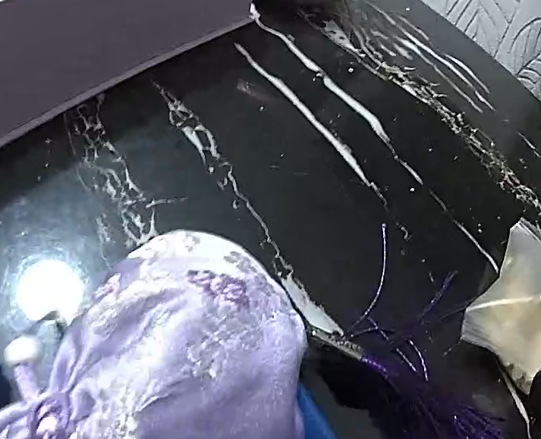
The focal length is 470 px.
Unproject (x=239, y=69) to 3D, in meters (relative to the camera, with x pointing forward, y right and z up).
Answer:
(0.214, -0.012, 0.071)

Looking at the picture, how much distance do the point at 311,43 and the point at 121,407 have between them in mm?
220

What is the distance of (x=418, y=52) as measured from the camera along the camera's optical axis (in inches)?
10.81

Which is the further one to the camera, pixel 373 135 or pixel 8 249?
pixel 373 135

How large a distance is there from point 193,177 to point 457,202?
0.115 meters

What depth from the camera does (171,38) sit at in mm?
199

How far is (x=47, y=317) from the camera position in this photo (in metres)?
0.119

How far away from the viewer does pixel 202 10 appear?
206mm

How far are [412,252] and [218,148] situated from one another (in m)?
0.083

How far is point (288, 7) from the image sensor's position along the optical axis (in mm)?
271

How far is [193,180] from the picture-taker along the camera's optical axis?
16.4 centimetres

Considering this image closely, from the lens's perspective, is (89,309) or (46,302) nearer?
(89,309)

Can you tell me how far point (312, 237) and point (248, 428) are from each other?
85mm

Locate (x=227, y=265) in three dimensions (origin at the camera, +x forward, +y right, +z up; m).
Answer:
(0.100, -0.009, -0.010)

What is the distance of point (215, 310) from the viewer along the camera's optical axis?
0.091 meters

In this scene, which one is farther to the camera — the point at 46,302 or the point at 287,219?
the point at 287,219

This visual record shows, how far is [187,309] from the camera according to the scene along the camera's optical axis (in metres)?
0.089
